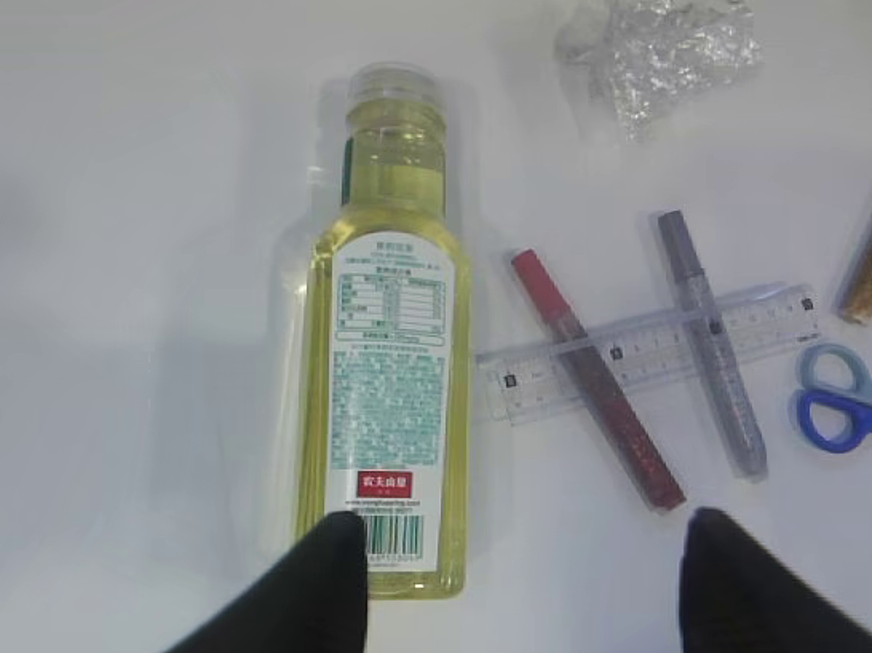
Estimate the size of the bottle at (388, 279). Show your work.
Physical size ≈ 20.2 cm
Opposite edges: (378, 597), (396, 64)
Size in the image = √((396 - 378)² + (597 - 64)²) = 533 px
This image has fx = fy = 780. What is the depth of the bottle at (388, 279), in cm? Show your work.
Depth = focal length · physical size / size in the image = 780 · 20.2 / 533 = 29.6 cm
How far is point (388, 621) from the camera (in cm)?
31.4
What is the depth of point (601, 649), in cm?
33.0
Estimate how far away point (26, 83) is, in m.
0.327
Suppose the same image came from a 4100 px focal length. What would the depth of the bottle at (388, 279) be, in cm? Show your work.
Depth = focal length · physical size / size in the image = 4100 · 20.2 / 533 = 155.4 cm
